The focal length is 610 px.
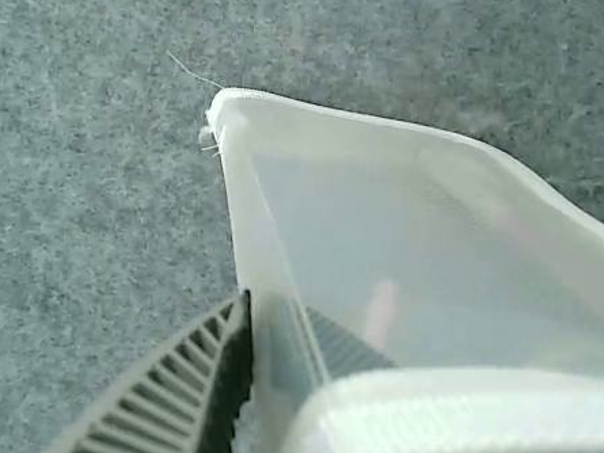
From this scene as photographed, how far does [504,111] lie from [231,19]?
0.449ft

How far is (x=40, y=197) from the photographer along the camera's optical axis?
0.887 ft

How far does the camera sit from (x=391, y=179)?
0.882ft

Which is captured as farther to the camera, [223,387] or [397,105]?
[397,105]

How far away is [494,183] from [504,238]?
1.03 inches

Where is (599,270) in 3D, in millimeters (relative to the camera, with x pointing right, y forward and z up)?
(136, 276, -20)

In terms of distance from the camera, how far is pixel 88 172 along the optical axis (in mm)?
273

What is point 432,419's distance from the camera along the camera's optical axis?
86mm

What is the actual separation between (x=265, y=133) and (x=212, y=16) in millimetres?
62

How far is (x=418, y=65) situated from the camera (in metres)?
0.294

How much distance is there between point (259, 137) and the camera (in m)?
0.269

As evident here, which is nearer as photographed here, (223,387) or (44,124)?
(223,387)

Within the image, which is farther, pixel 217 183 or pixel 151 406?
pixel 217 183

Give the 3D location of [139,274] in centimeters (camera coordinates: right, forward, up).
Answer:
(-7.2, 27.1, -2.1)

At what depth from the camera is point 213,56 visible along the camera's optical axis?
28.3cm

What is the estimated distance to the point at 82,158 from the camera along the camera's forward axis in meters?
0.273

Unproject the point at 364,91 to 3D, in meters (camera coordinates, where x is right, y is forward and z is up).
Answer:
(0.029, 0.290, 0.064)

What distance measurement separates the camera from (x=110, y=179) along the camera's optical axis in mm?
274

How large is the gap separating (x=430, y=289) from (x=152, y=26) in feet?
0.560

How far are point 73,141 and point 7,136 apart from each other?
0.090 ft

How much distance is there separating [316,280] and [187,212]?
0.067 meters
